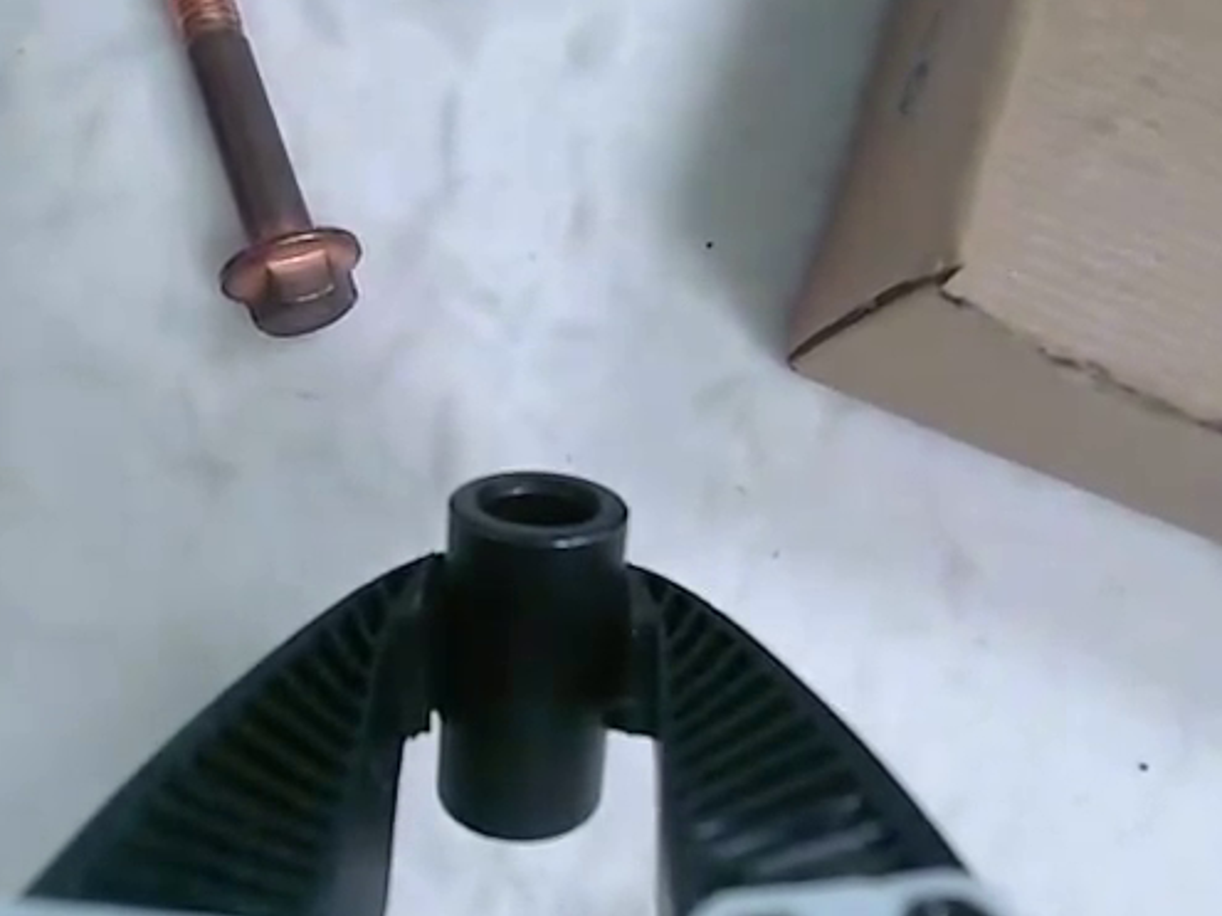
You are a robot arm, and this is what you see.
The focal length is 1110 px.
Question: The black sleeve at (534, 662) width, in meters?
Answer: Something like 0.023m.

